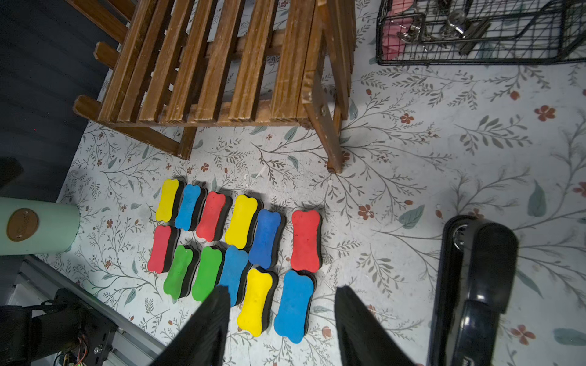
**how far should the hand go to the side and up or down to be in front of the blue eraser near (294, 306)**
right 13 millimetres, down 155 millimetres

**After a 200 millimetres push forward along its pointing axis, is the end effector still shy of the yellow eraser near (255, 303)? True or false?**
false

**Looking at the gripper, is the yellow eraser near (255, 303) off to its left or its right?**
left

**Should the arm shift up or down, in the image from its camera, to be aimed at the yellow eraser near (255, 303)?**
down

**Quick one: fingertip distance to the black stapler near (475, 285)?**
176 millimetres

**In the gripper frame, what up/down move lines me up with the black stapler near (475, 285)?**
down 60 millimetres

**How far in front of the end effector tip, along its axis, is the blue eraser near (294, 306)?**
99 millimetres

